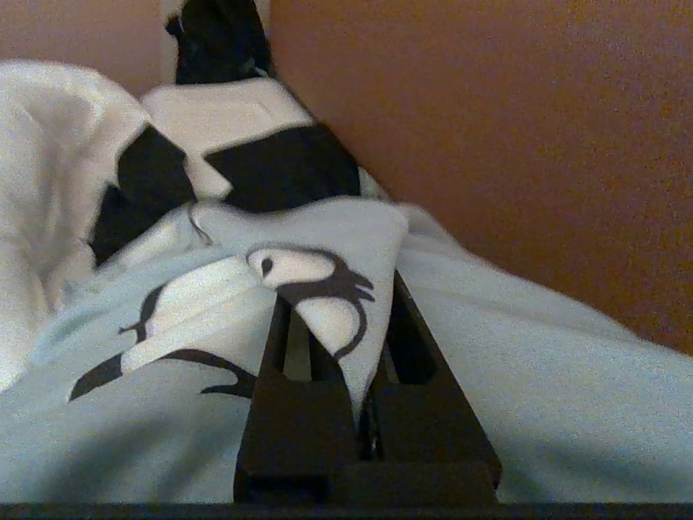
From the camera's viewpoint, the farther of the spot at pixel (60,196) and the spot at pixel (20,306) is the spot at pixel (60,196).
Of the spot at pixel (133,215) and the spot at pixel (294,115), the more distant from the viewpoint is the spot at pixel (294,115).
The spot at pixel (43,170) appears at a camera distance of 28.0 inches.
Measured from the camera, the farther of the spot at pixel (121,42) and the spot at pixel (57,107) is the spot at pixel (121,42).
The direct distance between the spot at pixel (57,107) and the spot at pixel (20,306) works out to 17.3 inches.
